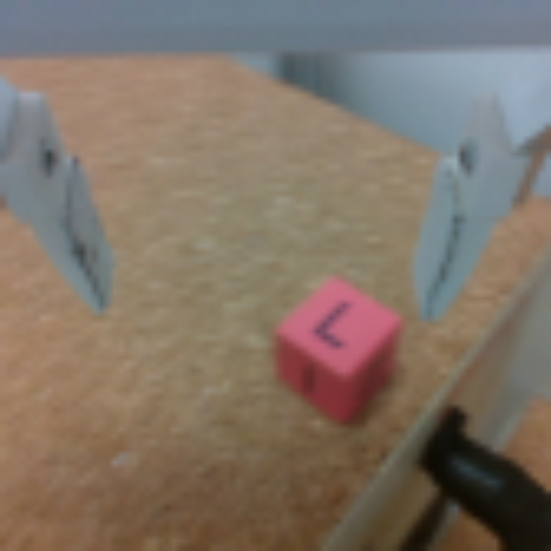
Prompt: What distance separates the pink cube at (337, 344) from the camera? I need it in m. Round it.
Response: Estimated at 0.24 meters.

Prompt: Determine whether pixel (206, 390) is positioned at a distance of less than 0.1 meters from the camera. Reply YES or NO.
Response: NO.

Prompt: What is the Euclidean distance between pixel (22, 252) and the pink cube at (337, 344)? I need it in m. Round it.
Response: Roughly 0.17 meters.

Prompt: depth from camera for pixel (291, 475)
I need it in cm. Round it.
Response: I'd estimate 25 centimeters.

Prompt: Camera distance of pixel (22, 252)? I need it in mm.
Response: Pixel (22, 252) sits about 328 millimeters away.

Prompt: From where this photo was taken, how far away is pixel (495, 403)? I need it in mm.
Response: That's 482 millimeters.

